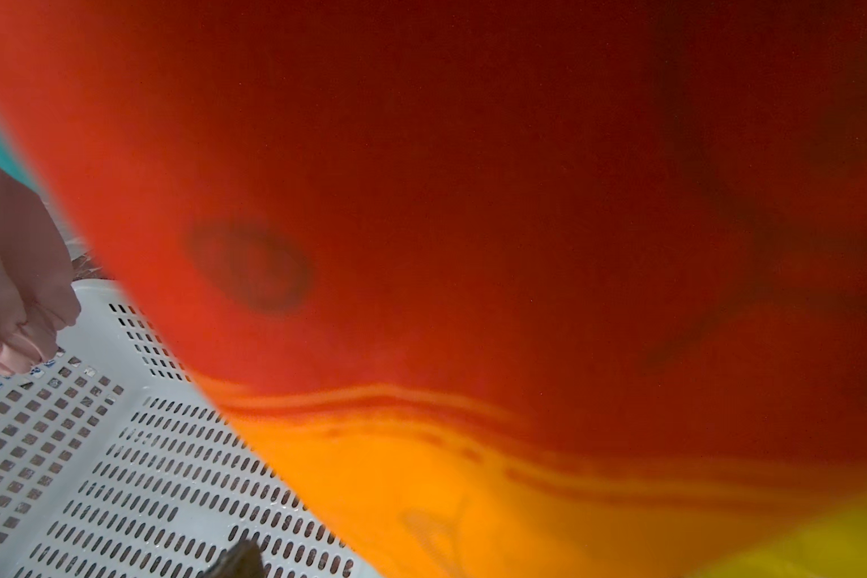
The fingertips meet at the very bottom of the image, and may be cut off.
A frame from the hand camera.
The separation between the fingertips and the white basket located at 82,484 measures 386 millimeters.
